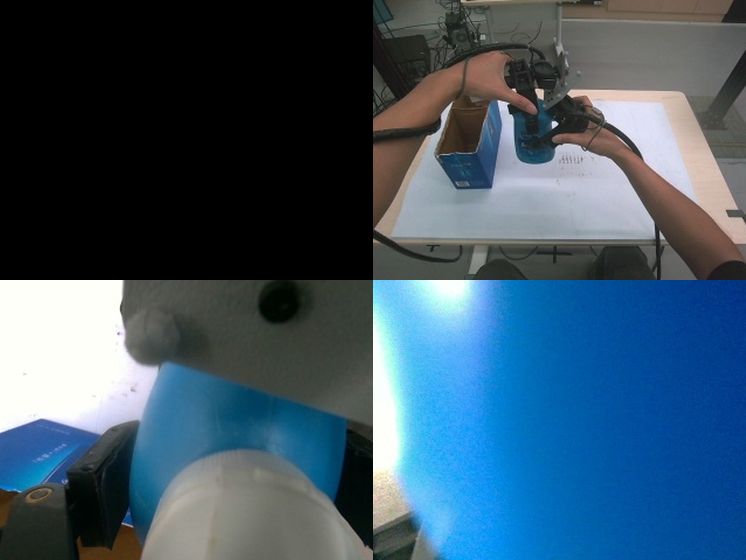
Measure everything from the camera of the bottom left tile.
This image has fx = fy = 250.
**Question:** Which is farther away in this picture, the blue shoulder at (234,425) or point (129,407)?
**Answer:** Point (129,407).

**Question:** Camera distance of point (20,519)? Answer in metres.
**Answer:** Looks like 0.059 m.

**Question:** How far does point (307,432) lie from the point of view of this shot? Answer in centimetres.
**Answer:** I'd say 6.8 cm.

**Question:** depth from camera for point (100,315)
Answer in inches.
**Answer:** I'd estimate 13.3 in.

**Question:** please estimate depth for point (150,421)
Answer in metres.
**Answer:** About 0.079 m.

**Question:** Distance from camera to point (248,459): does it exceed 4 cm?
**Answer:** yes

